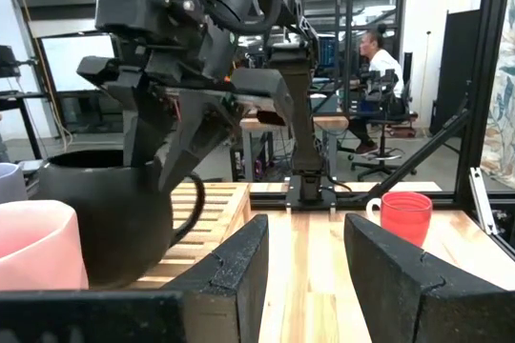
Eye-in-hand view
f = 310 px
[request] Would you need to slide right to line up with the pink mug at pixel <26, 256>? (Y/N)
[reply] N
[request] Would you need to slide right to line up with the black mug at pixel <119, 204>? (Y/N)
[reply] N
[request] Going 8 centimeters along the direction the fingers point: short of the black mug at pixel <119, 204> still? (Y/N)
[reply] Y
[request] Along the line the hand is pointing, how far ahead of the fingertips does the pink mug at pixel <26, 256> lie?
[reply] roughly 31 millimeters
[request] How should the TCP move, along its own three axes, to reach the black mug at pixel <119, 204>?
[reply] left: 128 millimeters, down: 44 millimeters and forward: 109 millimeters
